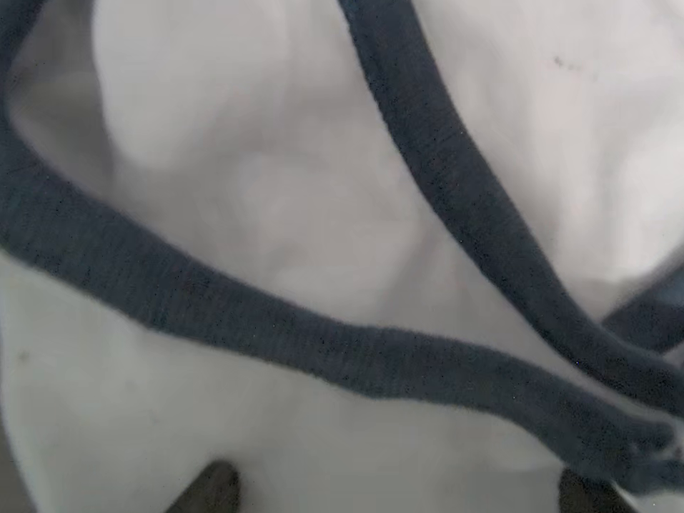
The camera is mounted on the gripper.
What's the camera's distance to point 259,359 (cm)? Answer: 9.6 cm.
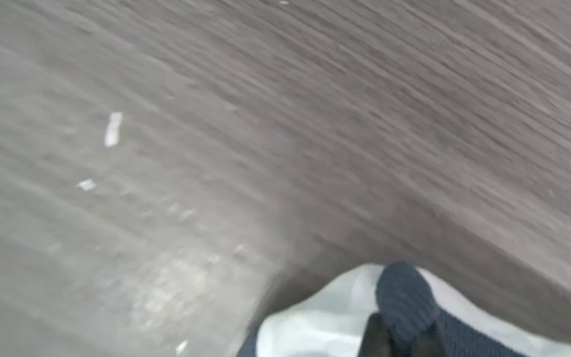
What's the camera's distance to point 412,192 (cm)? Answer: 12.5 cm.
